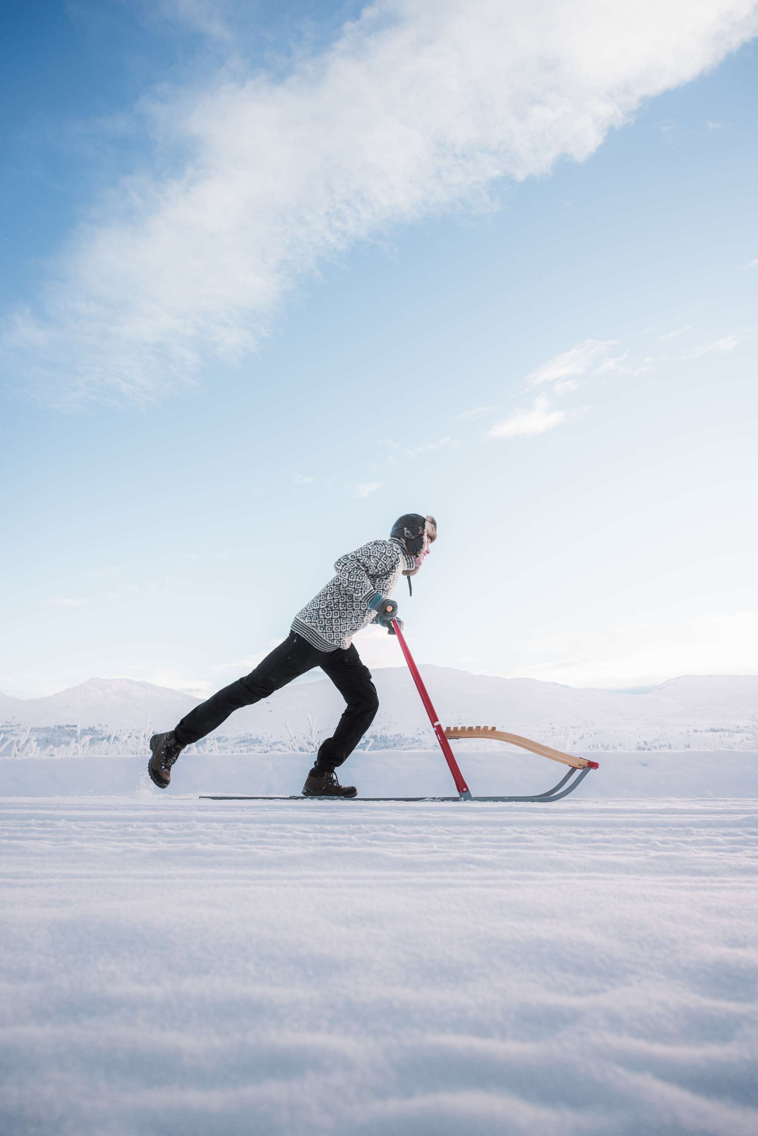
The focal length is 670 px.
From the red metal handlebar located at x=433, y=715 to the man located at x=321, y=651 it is 0.66 metres.
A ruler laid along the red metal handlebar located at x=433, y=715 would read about 0.95 metres.
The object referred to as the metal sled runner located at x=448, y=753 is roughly 1.95 metres long.
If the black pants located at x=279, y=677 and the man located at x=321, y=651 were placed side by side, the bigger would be the man.
